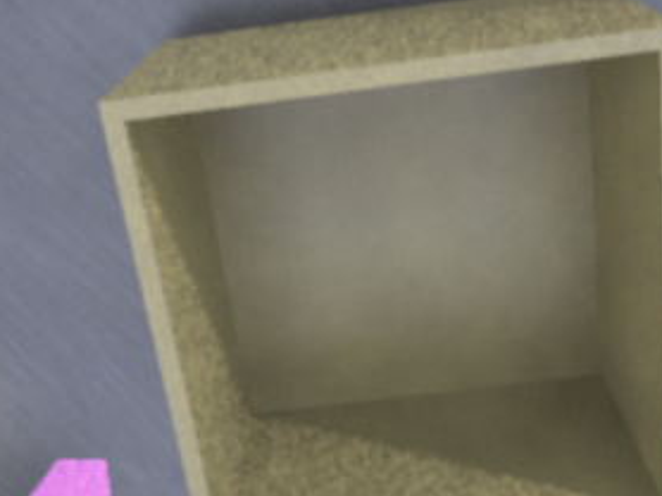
- camera range to the spot at pixel <394, 58>: 19.0 centimeters
- d(the bin at <417, 275>, the spot at pixel <246, 356>): 6.0 centimeters
- lens-to-bin at <417, 275> distance: 27.8 centimeters
- closer: the spot at pixel <582, 163> or the spot at pixel <291, 82>: the spot at pixel <291, 82>
- larger camera distance the spot at pixel <389, 270> or the spot at pixel <191, 394>: the spot at pixel <389, 270>
- distance from camera to the spot at pixel <246, 356>: 29.0 centimeters
